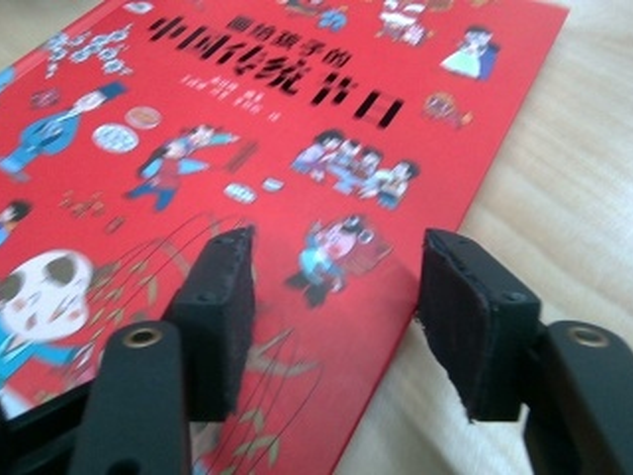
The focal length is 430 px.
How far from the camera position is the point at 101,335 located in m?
0.096

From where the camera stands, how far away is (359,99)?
0.155 meters

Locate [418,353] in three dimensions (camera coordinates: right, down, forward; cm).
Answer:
(2.4, 2.8, 10.3)

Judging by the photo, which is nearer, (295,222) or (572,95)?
(295,222)

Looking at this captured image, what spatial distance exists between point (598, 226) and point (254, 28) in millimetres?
146

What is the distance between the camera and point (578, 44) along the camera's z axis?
0.594 feet

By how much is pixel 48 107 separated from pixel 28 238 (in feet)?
0.218

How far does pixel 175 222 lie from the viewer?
11.6cm

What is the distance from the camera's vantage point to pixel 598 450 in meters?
0.048

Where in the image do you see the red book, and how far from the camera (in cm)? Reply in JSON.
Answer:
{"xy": [180, 119], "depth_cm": 14.7}

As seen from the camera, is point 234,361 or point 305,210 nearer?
point 234,361

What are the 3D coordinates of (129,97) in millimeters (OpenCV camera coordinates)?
(-69, -52, 156)

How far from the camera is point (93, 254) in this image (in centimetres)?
10.8

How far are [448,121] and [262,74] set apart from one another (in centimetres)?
7.1

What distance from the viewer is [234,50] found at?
17.0 centimetres

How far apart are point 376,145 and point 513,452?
92 millimetres

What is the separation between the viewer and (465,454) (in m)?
0.102

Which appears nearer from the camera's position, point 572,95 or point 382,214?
point 382,214
